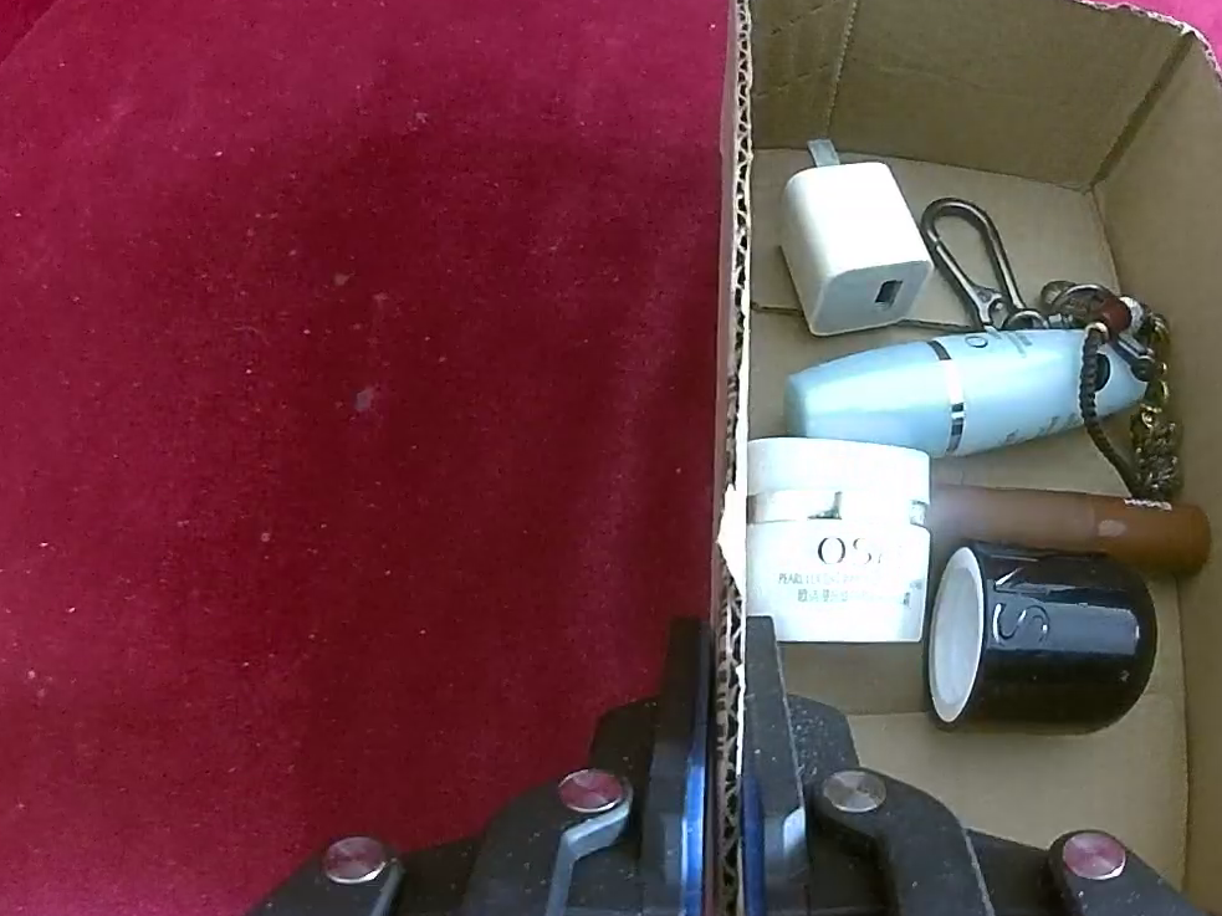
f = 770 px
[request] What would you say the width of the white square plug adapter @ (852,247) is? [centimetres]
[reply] 3.1 centimetres.
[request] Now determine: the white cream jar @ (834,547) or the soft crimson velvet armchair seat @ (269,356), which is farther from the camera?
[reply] The soft crimson velvet armchair seat.
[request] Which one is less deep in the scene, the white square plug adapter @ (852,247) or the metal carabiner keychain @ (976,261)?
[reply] The white square plug adapter.
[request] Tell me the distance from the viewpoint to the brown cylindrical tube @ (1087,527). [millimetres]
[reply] 146 millimetres.
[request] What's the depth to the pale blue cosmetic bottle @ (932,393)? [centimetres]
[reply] 15.0 centimetres.
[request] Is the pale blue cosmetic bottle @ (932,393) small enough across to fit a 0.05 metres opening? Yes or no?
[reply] Yes.
